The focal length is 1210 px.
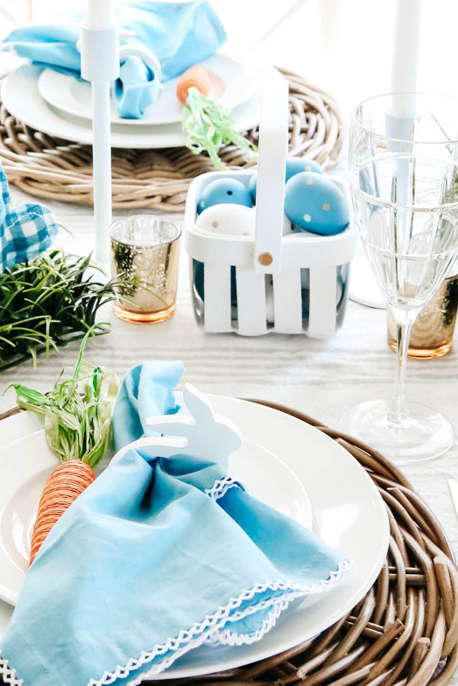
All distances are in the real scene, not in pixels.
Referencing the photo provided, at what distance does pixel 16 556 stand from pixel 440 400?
14.9 inches

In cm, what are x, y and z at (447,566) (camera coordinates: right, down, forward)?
(13, 13, 73)

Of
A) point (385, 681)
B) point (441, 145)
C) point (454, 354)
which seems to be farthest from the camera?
point (454, 354)

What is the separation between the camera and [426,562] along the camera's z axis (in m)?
0.74

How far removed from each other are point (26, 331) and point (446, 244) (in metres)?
0.35

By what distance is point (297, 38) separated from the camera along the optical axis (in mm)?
3097

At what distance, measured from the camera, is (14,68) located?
4.70ft

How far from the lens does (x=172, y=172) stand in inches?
48.7

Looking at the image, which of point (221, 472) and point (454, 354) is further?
point (454, 354)

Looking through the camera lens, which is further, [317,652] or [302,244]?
[302,244]

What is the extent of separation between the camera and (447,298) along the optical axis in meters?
0.97

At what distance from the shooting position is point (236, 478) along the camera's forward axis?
75 cm

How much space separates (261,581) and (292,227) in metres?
0.43

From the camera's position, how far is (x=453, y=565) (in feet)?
2.41

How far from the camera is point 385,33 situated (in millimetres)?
2898

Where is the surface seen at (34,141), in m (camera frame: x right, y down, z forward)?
(-0.21, -0.22, 1.29)

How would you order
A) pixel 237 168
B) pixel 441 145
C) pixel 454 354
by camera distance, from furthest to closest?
pixel 237 168 > pixel 454 354 > pixel 441 145

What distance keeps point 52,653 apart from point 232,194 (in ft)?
1.71

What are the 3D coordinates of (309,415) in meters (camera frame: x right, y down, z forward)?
(0.06, 0.05, 0.90)

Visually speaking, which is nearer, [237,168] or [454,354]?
[454,354]

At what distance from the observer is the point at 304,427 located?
827mm

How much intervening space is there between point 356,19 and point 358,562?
2.59m

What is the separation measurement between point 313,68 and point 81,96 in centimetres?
47
